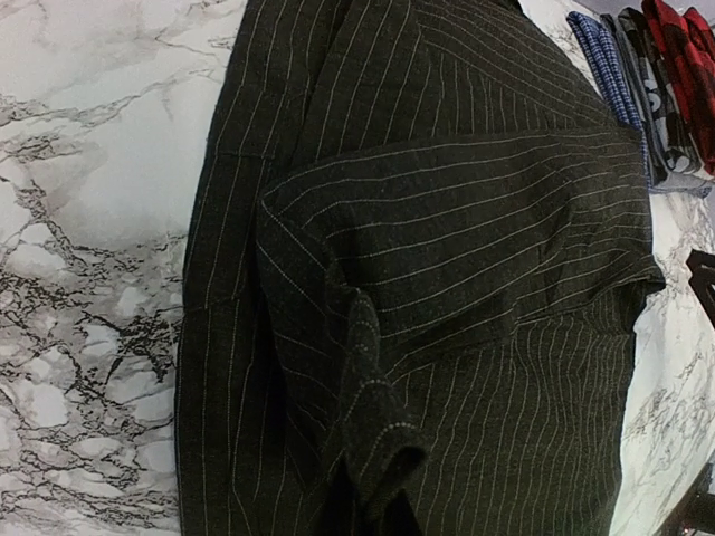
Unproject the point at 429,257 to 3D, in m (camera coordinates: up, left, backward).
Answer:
(0.008, -0.030, -0.172)

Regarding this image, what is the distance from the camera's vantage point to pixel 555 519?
0.224 meters

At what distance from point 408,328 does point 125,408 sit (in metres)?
0.137

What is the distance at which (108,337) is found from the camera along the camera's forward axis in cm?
14.3

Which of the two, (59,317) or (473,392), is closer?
(59,317)

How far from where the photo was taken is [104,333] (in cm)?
14.3

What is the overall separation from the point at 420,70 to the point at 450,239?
0.342 feet

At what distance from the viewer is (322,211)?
0.156 meters

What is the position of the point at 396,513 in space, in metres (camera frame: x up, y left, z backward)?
(-0.047, -0.006, -0.064)

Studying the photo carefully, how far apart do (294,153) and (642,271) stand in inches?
11.39

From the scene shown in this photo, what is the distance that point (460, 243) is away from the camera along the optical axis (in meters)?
0.181

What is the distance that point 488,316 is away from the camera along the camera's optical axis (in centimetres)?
18.9

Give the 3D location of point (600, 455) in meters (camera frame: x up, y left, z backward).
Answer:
(-0.152, -0.200, -0.251)

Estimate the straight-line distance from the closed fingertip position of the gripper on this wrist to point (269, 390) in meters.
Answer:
0.085

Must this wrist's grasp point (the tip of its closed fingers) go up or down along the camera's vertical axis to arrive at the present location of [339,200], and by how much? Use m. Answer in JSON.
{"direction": "up", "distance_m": 0.085}

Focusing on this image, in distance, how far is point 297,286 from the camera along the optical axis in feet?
0.506

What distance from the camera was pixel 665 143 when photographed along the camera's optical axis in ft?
0.950

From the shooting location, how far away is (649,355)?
30.3 centimetres

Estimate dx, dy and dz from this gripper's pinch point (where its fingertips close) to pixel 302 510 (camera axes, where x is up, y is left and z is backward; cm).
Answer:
(-6.6, 3.3, -7.1)

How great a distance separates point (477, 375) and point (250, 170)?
0.530ft

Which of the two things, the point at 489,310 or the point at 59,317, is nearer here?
the point at 59,317

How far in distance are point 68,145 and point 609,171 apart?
14.23 inches

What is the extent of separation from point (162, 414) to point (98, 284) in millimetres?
67

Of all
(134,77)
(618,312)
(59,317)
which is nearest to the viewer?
(59,317)

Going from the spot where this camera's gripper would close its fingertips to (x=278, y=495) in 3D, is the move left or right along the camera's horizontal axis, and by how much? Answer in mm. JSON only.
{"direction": "left", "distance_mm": 43}

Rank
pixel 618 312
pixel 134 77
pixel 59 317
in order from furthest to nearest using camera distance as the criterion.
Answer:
pixel 618 312 → pixel 134 77 → pixel 59 317
